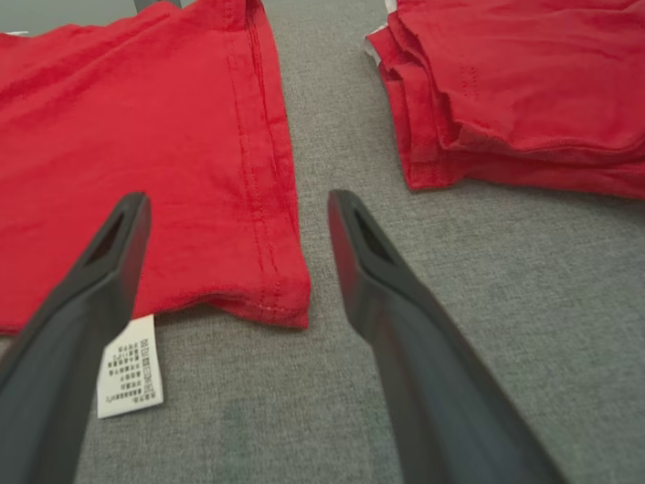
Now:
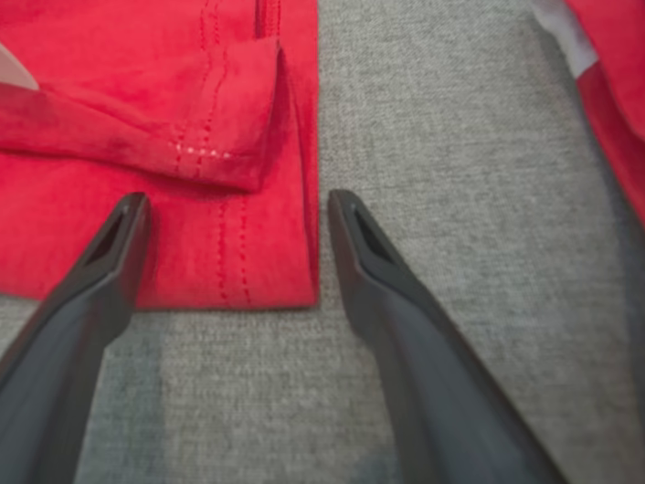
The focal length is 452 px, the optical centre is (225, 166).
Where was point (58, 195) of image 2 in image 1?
[177, 115]
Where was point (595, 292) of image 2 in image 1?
[381, 120]
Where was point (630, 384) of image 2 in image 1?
[392, 139]
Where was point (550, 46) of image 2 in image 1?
[372, 60]
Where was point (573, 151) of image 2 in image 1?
[377, 88]
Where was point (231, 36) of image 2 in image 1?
[242, 62]
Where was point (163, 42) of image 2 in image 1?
[210, 67]
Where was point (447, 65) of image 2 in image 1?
[332, 68]
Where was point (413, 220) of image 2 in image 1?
[320, 110]
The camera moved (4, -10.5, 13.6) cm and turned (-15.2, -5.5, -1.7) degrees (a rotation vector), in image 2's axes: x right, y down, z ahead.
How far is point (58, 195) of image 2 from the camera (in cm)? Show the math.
Match in image 1: (177, 115)
Lens distortion: small
With the camera's turn undone = (177, 115) rotated by (15.2, 5.5, 1.7) degrees = (223, -14)
Shift in y = -14 - 195 = -209 px
Pixels from centre = -14 - 166 = -180 px
Depth = (focal length * move down - pixels from centre * move ahead) / shift = (452 * (-10.5) - (-180) * 13.6) / (-209) = (-4746 - (-2448)) / (-209) = -2298 / (-209) = 11.0 cm
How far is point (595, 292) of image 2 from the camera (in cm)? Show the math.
Match in image 1: (381, 120)
Lens distortion: too large to triangulate
Depth by eye ≈ 8.0 cm
